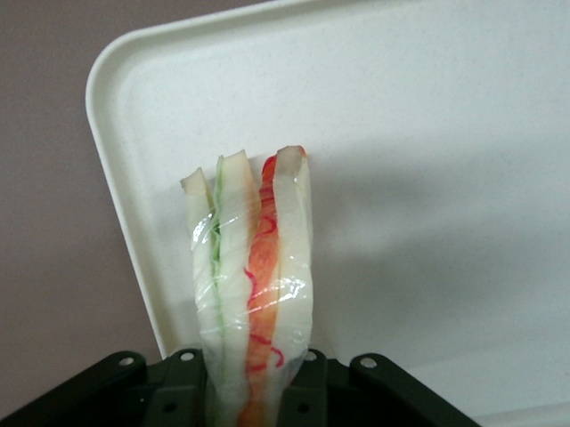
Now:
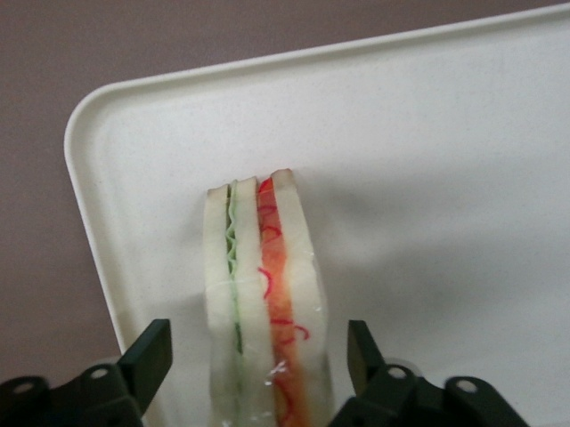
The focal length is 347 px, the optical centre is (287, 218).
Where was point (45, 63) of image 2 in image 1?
[61, 12]
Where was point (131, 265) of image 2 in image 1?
[158, 231]
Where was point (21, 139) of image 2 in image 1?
[40, 98]
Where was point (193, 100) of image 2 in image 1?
[221, 49]
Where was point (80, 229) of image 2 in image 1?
[104, 195]
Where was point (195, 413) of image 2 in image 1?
hidden
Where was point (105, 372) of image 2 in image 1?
on the gripper
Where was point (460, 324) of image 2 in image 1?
[509, 290]
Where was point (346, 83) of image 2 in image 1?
[389, 25]
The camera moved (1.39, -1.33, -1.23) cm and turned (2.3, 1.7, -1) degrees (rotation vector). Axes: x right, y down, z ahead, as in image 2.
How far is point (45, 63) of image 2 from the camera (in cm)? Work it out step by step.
Match in image 1: (61, 12)
Lens distortion: small
With the camera's turn undone = (61, 12) rotated by (-2.3, -1.7, 1) degrees = (55, 23)
Shift in y = 23 - 63 = -40 px
Pixels from centre = 23 - 218 = -195 px
Depth = (focal length · move down - pixels from centre · move ahead) / shift = (347 · (-1.33) - (-195) · (-1.23)) / (-40) = (-461.51 - 239.85) / (-40) = -701.36 / (-40) = 17.5 cm
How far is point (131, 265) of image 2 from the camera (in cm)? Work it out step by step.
Match in image 1: (158, 231)
Lens distortion: small
With the camera's turn undone = (158, 231) rotated by (-2.3, -1.7, 1) degrees = (146, 243)
Shift in y = 243 - 265 = -22 px
Pixels from centre = 243 - 218 = 25 px
Depth = (focal length · move down - pixels from centre · move ahead) / shift = (347 · (-1.33) - 25 · (-1.23)) / (-22) = (-461.51 - (-30.75)) / (-22) = -430.76 / (-22) = 19.6 cm
